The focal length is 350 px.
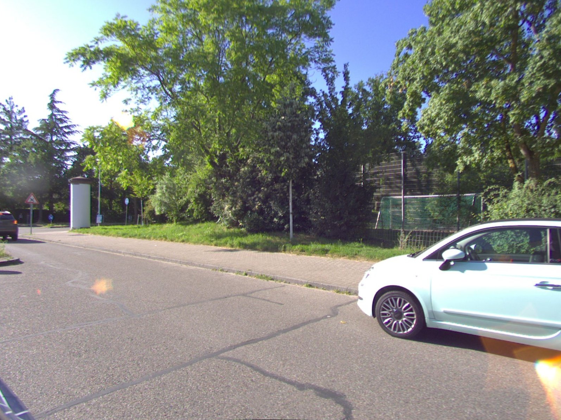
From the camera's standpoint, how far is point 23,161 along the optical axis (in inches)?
1778

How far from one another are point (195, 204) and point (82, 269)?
10.7 meters

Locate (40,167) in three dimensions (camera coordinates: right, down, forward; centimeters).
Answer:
(-3017, -522, 4326)

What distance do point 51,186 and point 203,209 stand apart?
139 feet

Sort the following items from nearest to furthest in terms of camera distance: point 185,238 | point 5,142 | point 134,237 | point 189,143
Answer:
point 189,143 → point 185,238 → point 134,237 → point 5,142

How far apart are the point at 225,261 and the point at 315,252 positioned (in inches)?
116

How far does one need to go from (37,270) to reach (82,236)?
16.1 meters

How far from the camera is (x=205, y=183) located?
59.9 feet

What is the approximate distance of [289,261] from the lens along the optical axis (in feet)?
34.5

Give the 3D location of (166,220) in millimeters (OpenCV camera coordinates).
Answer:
(-7816, 702, 23840)

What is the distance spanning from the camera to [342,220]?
13.3 m

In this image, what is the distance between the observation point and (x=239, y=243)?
554 inches

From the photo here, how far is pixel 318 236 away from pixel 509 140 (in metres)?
7.12

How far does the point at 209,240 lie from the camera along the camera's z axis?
50.0 ft

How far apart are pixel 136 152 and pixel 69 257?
22.5 feet

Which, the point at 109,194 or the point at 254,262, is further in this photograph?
the point at 109,194

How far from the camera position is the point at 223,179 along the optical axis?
17813 mm

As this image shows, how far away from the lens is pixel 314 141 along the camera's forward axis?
14699mm

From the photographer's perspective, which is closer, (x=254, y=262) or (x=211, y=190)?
(x=254, y=262)

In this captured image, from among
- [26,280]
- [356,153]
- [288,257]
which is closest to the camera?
[26,280]

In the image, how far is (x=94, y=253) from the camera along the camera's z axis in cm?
1456

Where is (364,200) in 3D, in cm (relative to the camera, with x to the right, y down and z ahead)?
(317, -35, 1323)
